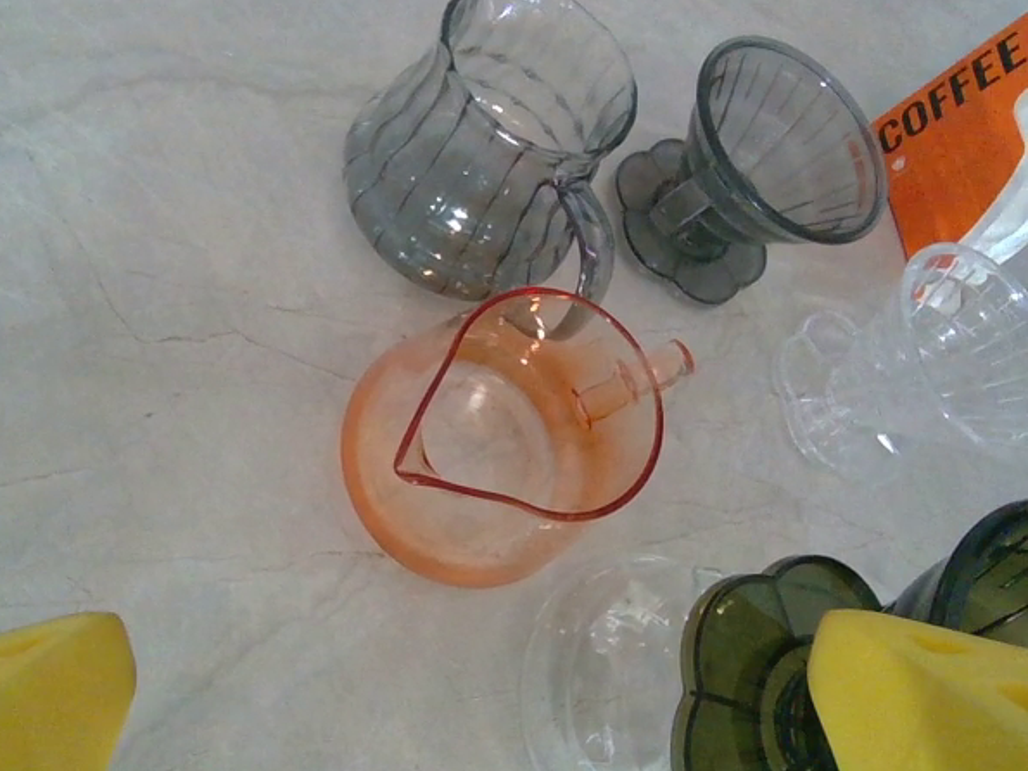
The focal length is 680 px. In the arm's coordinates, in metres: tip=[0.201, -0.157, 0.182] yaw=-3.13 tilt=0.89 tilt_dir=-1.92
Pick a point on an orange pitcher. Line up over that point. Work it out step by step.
Orange pitcher: pixel (501, 443)
Spot straight below the gripper: (280, 651)
Offset right in the picture ≈ 0.086 m
Offset up in the picture ≈ 0.083 m
Picture right, in the arm's axes = (cos(yaw), sin(yaw)) = (cos(-3.13), sin(-3.13)) = (-1.000, -0.012)
Picture up, in the arm's axes = (-sin(yaw), cos(yaw)) = (0.012, -1.000)
Move = offset right · picture right + offset up · picture up = 0.086 · (-1.000, -0.012) + 0.083 · (0.012, -1.000) = (-0.085, -0.084) m
Goal = tip + move = (0.201, -0.157) + (-0.085, -0.084) = (0.116, -0.241) m
Distance to move = √((-0.085)² + (-0.084)²) = 0.120 m
Lined up before the move (within 0.02 m)? 0.120 ≥ 0.02, so no
